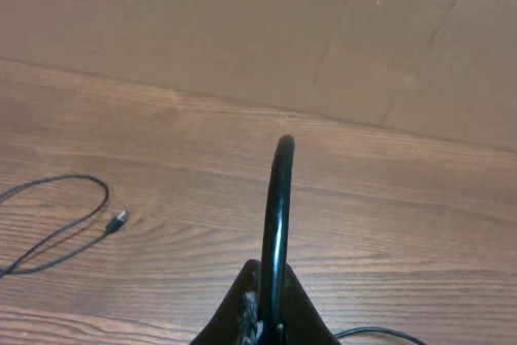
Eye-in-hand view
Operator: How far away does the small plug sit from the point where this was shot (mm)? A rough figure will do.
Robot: 413
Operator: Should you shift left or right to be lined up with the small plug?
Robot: left
